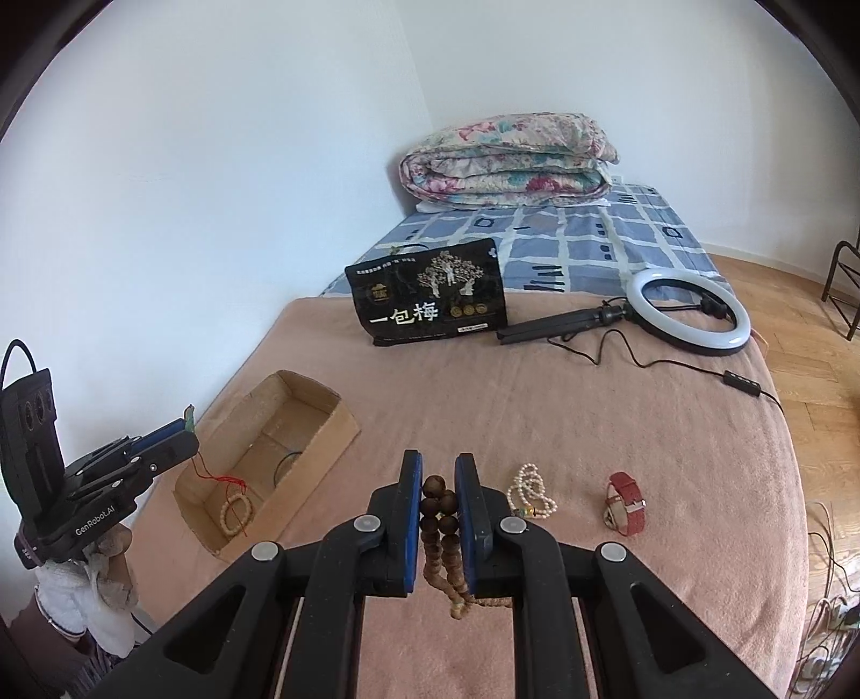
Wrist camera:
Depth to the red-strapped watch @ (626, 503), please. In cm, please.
~23.4 centimeters.
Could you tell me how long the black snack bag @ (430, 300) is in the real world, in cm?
~23.5 centimeters.
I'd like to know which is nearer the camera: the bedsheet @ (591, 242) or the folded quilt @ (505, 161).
The bedsheet.
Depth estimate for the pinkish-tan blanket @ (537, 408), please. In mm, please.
~394 millimeters.
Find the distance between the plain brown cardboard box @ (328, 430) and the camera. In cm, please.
~37.4 centimeters.
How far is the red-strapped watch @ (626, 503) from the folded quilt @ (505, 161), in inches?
~41.2 inches.
